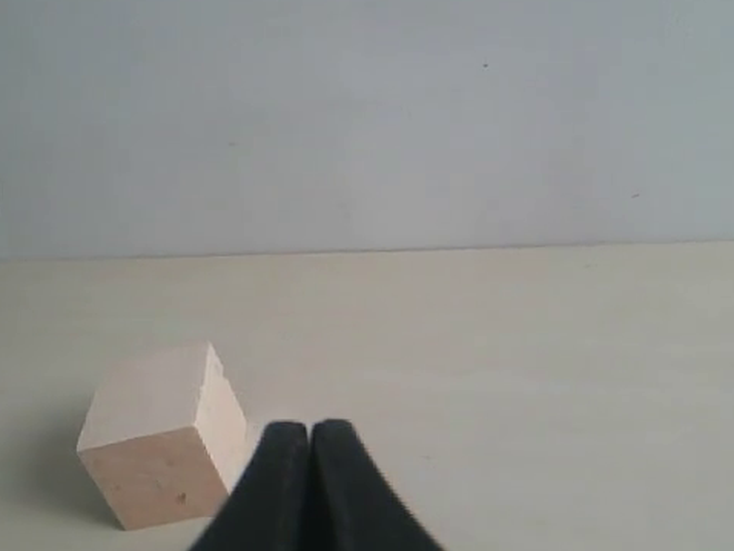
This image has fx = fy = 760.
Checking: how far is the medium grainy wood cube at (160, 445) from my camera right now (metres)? Roughly 0.458 metres.
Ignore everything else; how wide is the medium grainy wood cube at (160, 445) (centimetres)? Roughly 11.2 centimetres.
